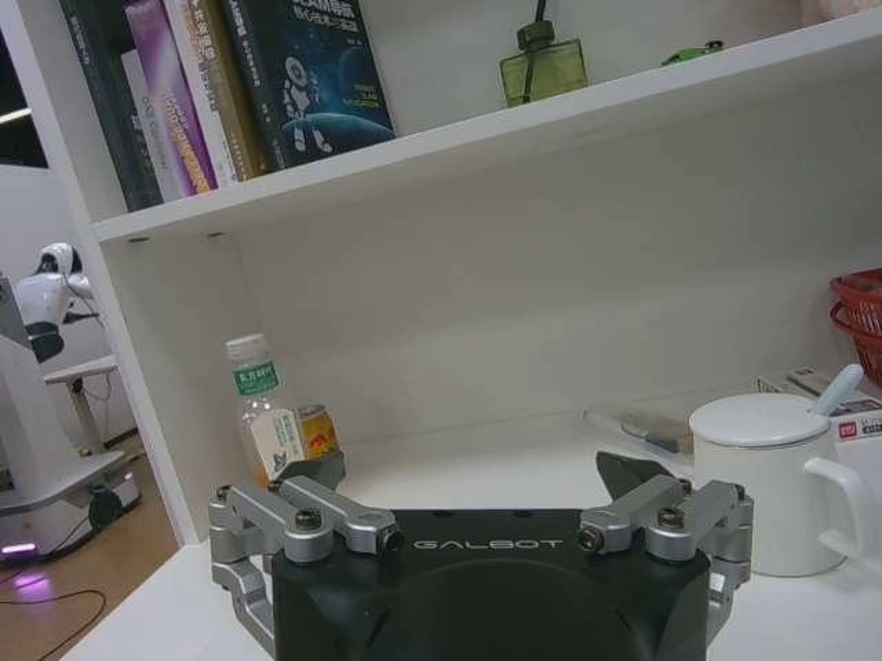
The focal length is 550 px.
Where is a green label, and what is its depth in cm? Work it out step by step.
Location: (255, 379)
Edges: (236, 385), (276, 374)
Span in pixels = sqrt((276 - 236)^2 + (385 - 374)^2) = 41 px
Physical span: about 3.9 cm
Depth = focal length * physical span / span in pixels = 550 * 3.9 / 41 = 52.3 cm
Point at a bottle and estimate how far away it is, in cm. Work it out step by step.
Location: (549, 68)
Edges: (501, 70), (581, 48)
Span in pixels = sqrt((581 - 501)^2 + (70 - 48)^2) = 83 px
Physical span: about 8.6 cm
Depth = focal length * physical span / span in pixels = 550 * 8.6 / 83 = 57.0 cm
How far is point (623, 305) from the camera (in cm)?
65.8
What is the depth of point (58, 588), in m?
2.053
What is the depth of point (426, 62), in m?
0.633
